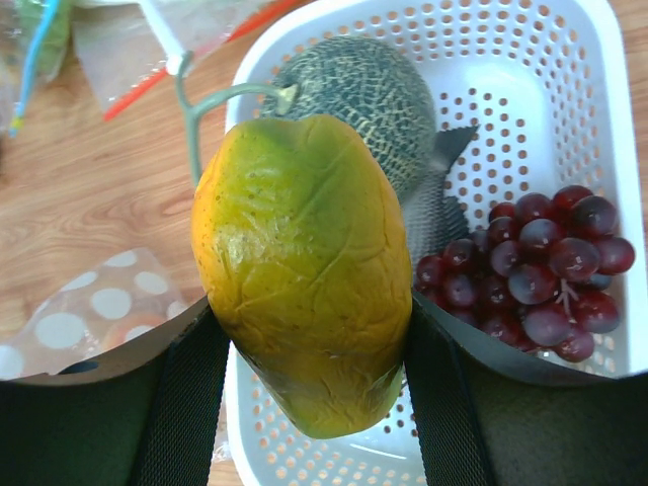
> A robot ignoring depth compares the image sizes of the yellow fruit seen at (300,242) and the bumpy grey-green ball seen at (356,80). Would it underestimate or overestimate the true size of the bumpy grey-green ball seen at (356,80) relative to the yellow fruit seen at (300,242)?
Underestimate
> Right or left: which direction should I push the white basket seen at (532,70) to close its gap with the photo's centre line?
Left
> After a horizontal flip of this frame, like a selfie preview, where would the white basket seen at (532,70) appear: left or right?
Left
